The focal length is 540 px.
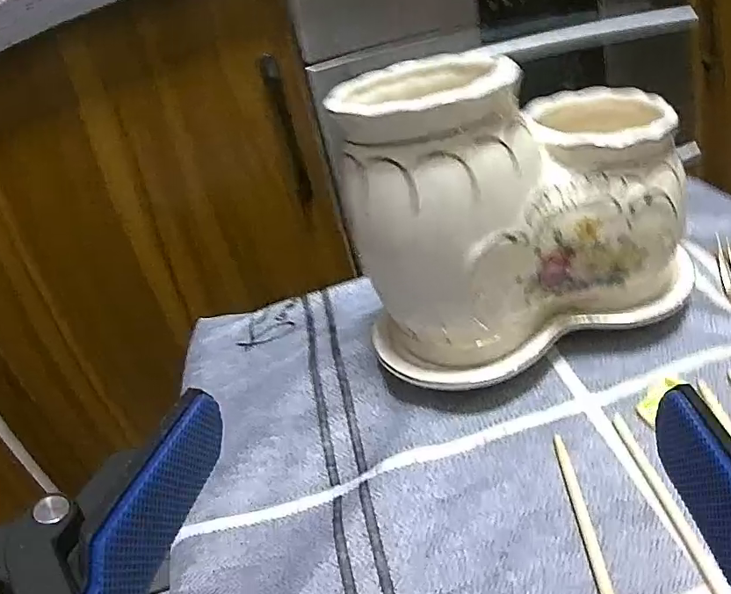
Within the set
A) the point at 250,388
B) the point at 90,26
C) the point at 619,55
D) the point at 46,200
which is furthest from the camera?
the point at 619,55

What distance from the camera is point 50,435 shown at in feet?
1.824

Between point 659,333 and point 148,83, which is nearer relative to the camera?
point 659,333

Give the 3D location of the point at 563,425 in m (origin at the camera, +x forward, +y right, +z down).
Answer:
(0.240, 0.092, 0.063)

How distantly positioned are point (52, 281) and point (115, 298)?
2.81 inches

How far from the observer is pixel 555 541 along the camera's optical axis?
0.627ft

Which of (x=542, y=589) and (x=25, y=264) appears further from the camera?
(x=25, y=264)

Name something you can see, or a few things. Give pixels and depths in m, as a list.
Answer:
- grey striped cloth [441, 548]: 0.204 m
- cream two-pot ceramic utensil holder [511, 214]: 0.214 m

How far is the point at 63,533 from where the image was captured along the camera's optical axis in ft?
0.223

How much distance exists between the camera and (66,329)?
0.514 m

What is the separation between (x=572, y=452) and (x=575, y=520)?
0.037 metres

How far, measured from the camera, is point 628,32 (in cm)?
55.5

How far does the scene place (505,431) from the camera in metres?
0.247

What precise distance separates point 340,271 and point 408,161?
1.320 feet

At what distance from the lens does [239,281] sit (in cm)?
56.5

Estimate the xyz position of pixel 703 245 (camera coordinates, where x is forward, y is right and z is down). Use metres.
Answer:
(0.317, 0.230, -0.031)

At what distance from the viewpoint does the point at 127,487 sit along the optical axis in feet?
0.271

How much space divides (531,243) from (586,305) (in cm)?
6.4
